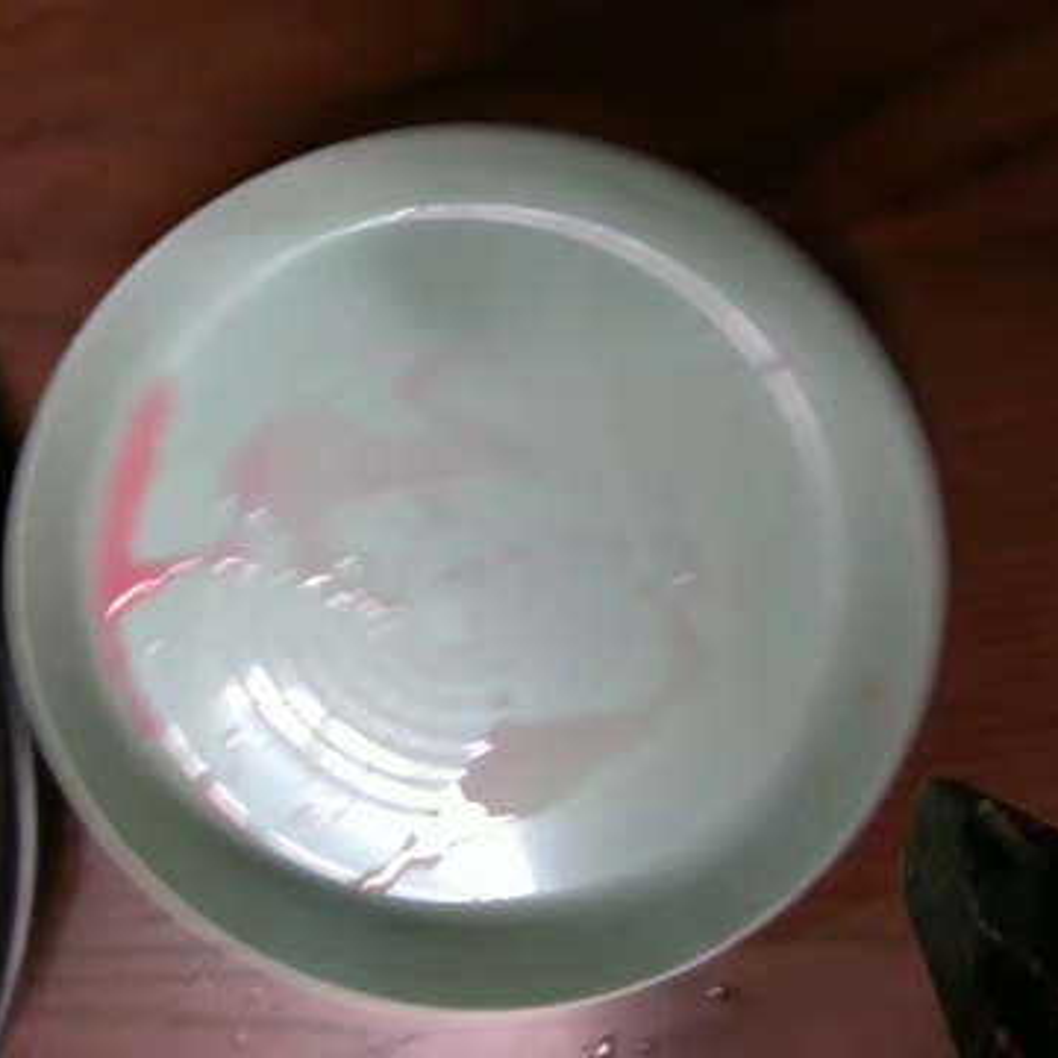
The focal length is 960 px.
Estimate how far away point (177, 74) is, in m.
0.208
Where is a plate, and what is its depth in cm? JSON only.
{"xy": [477, 548], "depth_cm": 21.5}
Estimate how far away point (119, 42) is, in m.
0.208
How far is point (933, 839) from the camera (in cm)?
9.1
